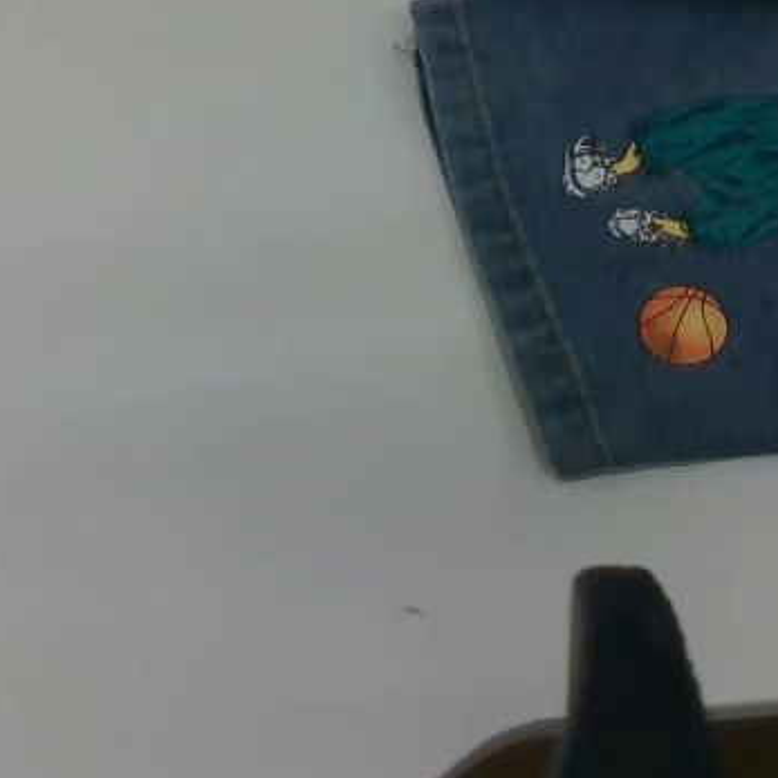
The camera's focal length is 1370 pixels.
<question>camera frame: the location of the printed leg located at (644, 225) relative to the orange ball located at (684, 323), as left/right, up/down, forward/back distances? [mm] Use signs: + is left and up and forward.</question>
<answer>8, 30, 18</answer>
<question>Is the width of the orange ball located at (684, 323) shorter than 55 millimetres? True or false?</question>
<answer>True</answer>
